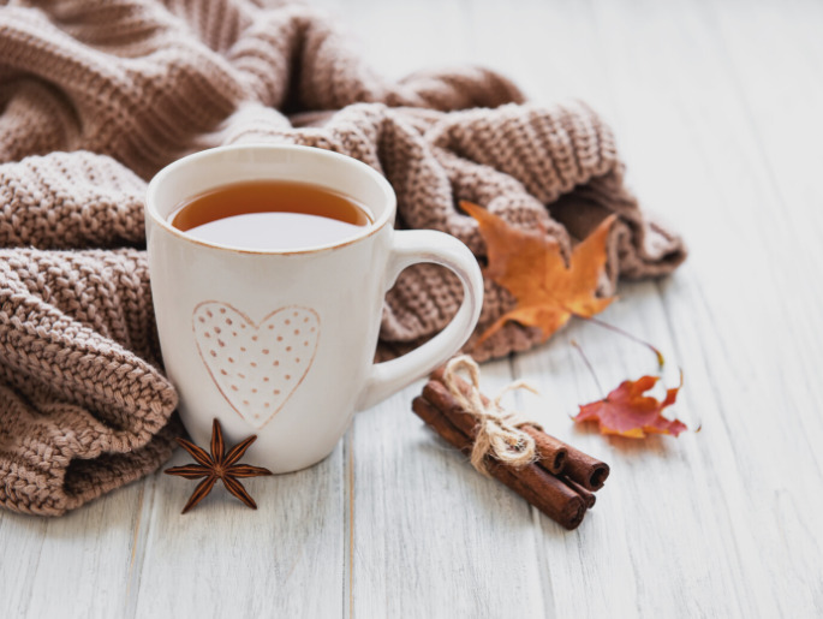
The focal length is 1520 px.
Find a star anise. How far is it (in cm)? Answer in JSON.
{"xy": [218, 468], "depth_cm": 52.8}
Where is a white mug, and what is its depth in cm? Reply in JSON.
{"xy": [287, 308], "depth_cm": 49.1}
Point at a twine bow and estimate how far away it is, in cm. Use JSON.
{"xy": [491, 418], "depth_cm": 54.9}
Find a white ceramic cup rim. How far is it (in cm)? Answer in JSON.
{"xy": [309, 152], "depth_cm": 52.9}
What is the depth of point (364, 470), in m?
0.551
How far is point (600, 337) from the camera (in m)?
0.622
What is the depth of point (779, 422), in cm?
57.9
